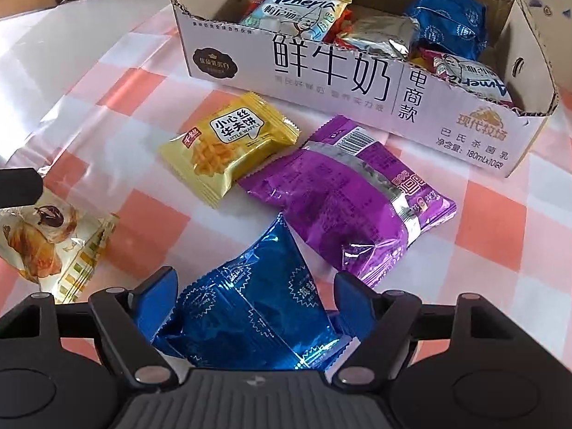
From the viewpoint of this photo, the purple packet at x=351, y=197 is 18cm away.
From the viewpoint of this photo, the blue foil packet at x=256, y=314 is 11cm away.
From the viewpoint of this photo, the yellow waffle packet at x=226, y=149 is 23cm away.
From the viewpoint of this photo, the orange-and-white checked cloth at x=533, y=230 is 19cm away.
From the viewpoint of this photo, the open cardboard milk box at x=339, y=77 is 22cm away.
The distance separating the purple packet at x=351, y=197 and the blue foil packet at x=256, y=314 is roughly 9cm.
